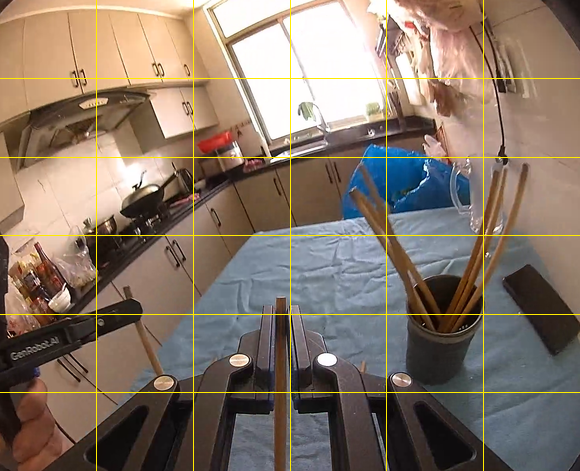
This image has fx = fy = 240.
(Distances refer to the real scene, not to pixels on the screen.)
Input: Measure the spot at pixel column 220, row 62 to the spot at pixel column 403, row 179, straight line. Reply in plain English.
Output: Roughly 199.1 cm in a straight line.
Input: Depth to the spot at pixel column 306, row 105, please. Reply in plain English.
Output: Roughly 164.2 cm.
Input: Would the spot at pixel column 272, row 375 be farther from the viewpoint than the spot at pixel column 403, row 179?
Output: No
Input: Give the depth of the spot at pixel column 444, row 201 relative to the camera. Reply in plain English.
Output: Roughly 57.4 cm from the viewpoint.
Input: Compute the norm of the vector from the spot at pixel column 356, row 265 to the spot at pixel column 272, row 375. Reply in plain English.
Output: Straight line: 40.0 cm.
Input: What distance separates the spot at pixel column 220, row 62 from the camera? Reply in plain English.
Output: I'd estimate 175.0 cm.
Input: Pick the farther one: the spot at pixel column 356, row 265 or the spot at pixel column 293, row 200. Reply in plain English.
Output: The spot at pixel column 293, row 200 is farther.
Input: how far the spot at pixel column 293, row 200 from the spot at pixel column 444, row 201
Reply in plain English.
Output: About 117.9 cm.
